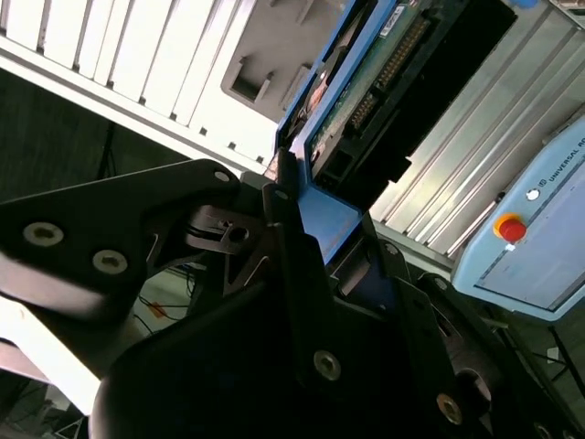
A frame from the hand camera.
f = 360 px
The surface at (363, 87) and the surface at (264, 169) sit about 14 in from each other.
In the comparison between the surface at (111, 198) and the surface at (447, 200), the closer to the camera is the surface at (111, 198).
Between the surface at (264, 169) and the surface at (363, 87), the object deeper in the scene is the surface at (264, 169).
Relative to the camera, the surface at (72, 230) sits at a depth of 3 in.
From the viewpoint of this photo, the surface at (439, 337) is 4 in away.
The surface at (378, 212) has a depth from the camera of 20 in.
